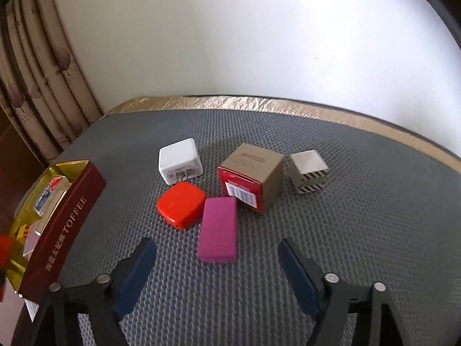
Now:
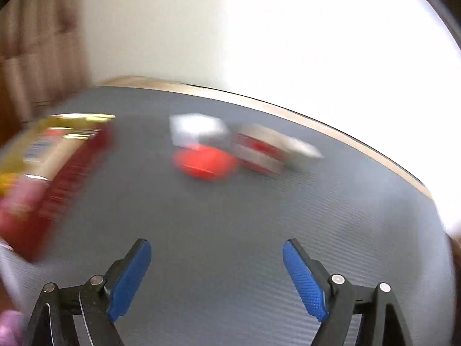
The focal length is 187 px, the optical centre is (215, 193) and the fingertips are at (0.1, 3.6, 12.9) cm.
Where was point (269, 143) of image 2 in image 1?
[237, 172]
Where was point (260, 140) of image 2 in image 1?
[229, 170]
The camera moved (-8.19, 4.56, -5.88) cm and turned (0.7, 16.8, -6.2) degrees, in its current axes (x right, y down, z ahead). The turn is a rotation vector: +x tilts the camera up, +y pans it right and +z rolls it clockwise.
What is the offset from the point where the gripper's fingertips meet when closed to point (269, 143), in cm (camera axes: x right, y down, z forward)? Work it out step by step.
In image 1: (237, 172)
Lens distortion: small
Without the rotation = (237, 172) rotated by (-0.7, -16.8, 6.2) degrees = (184, 174)
Parallax in x = 184 - 269 = -85 px
Pixels from centre = 184 - 215 = -31 px
Depth = (focal length * move right - pixels from centre * move ahead) / parallax = (187 * (-8.19) - (-31) * (-5.88)) / (-85) = (-1531.53 - 182.28) / (-85) = -1713.81 / (-85) = 20.2 cm
Right of the camera ~ 6.1 cm
Down from the camera ~ -5.7 cm
From the fingertips = (right, down, depth) - fingertips = (6.1, -5.7, 20.2) - (0.1, 3.6, 12.9) = (6.0, -9.3, 7.3) cm
Would the fingertips close on that exact spot? no
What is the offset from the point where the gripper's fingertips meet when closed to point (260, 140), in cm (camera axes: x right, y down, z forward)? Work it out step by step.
In image 1: (229, 170)
Lens distortion: small
Without the rotation = (229, 170) rotated by (-0.7, -16.8, 6.2) degrees = (176, 171)
Parallax in x = 176 - 260 = -84 px
Pixels from centre = 176 - 215 = -39 px
Depth = (focal length * move right - pixels from centre * move ahead) / parallax = (187 * (-8.19) - (-39) * (-5.88)) / (-84) = (-1531.53 - 229.32) / (-84) = -1760.85 / (-84) = 21.0 cm
Right of the camera ~ 5.3 cm
Down from the camera ~ -6.2 cm
From the fingertips = (right, down, depth) - fingertips = (5.3, -6.2, 21.0) - (0.1, 3.6, 12.9) = (5.2, -9.8, 8.1) cm
Would the fingertips close on that exact spot? no
